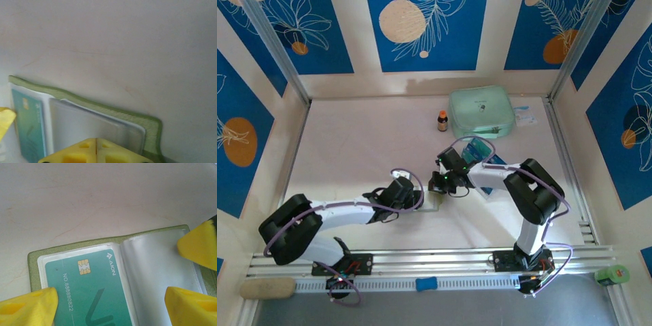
[request] Sideways, where's the bare pocket seen at <91, 124> compared to the fingertips? [cm]
[reply] Left: 0.4 centimeters
[request] Along the approach axis only, how far from the fingertips to the bare pocket seen at <91, 124>? [cm]
[reply] 1.9 centimeters
